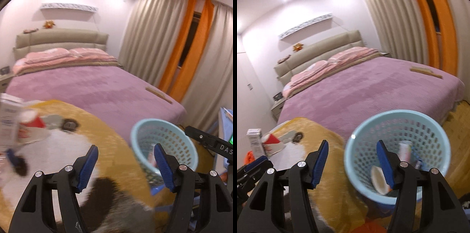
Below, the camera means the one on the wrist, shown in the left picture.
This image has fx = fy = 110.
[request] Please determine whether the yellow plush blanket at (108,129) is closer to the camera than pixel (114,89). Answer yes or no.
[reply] Yes.
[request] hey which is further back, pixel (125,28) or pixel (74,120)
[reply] Pixel (125,28) sits farther back.
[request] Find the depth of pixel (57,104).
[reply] About 0.327 meters from the camera.
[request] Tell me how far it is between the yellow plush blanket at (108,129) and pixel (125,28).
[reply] Somewhere around 2.901 meters.
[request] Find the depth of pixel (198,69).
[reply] I'd say 1.253 meters.
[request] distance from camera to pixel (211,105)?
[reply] I'd estimate 1.194 meters.
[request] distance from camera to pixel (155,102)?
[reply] Pixel (155,102) sits about 0.966 meters away.
